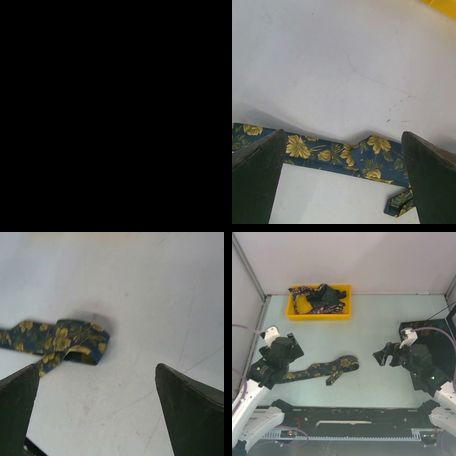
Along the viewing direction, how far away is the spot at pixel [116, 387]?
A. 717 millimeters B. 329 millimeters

B.

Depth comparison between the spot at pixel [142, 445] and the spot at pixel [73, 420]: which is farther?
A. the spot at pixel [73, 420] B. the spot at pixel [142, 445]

A.

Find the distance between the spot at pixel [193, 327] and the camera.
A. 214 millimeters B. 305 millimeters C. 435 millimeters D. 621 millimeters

B.

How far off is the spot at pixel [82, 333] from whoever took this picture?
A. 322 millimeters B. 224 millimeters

A.

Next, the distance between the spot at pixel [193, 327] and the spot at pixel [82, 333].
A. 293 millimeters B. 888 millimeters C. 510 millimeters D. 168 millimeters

D.

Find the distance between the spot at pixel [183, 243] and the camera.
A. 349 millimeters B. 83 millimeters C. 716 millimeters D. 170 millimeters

A.

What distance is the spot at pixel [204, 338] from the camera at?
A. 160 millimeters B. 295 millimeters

B.

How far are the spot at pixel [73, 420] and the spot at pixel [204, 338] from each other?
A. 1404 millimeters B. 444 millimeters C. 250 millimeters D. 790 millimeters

C.

